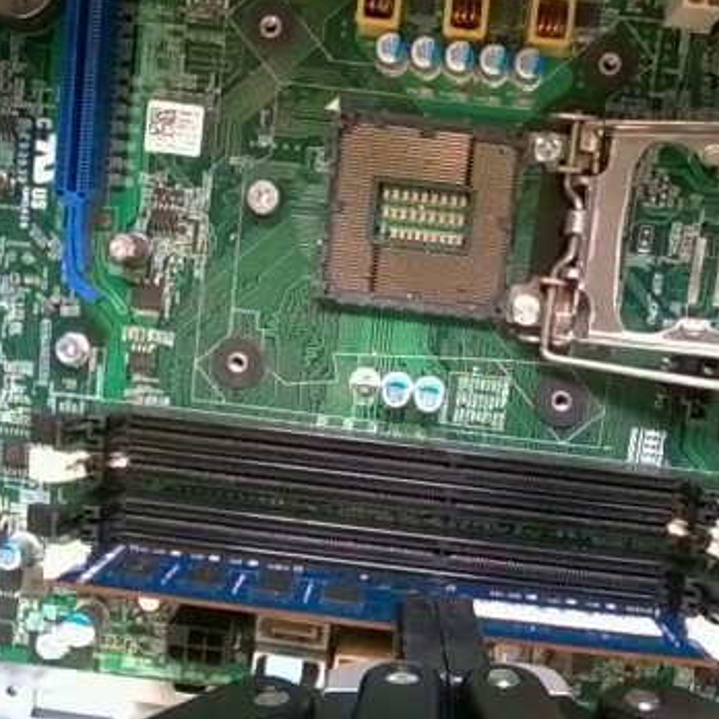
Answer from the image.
From the camera, how far is the processor chip located at (422, 203)?
Answer:
0.182 meters
How much is the width of the processor chip located at (422, 203)?
Answer:
0.040 meters
